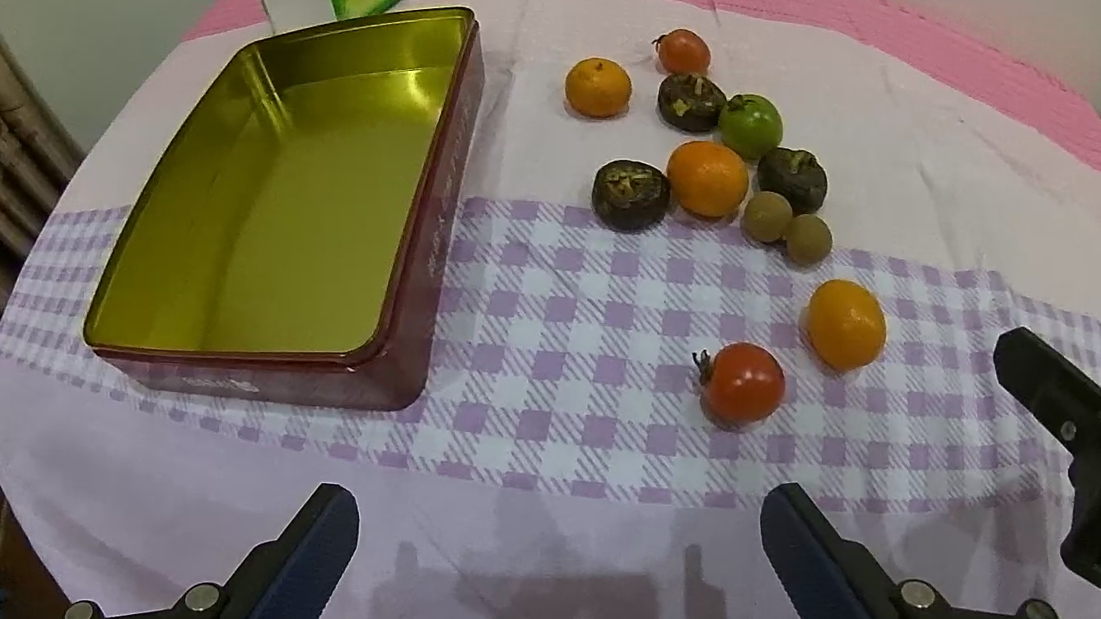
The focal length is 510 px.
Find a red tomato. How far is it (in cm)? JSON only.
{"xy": [743, 384], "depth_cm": 18.0}
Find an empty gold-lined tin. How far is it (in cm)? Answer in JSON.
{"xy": [276, 374], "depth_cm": 16.5}
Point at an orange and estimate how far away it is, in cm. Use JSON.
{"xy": [846, 325], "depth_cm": 18.6}
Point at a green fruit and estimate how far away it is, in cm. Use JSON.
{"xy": [749, 125], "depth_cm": 23.9}
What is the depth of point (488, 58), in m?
0.307
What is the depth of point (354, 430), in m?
0.197
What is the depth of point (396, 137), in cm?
27.1
